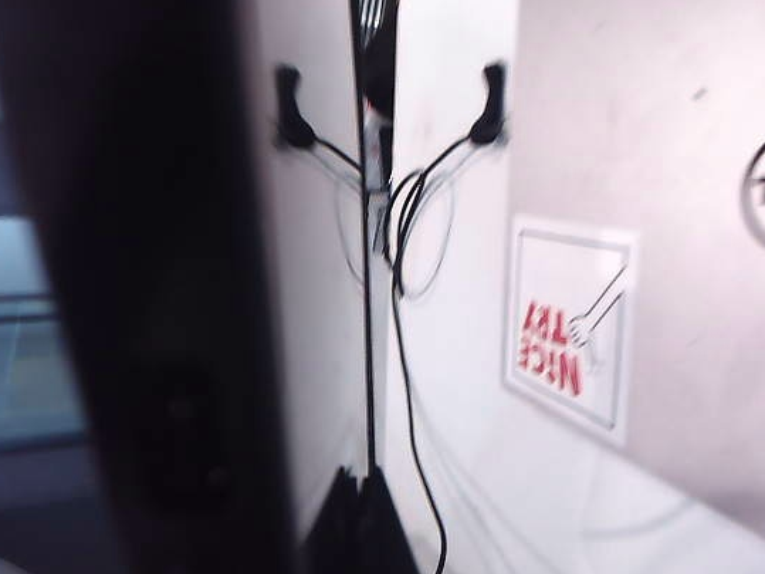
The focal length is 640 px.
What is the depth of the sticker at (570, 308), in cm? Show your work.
Actual span ≈ 9.1 cm
Edge pixels: (563, 416), (576, 224)
Apparent span = √((576 - 563)² + (416 - 224)²) = 192 px
Distance = focal length × actual span / apparent span = 640 × 9.1 / 192 = 30.3 cm
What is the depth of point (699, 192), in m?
0.231
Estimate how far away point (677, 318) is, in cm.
24.2
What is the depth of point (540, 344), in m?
0.323
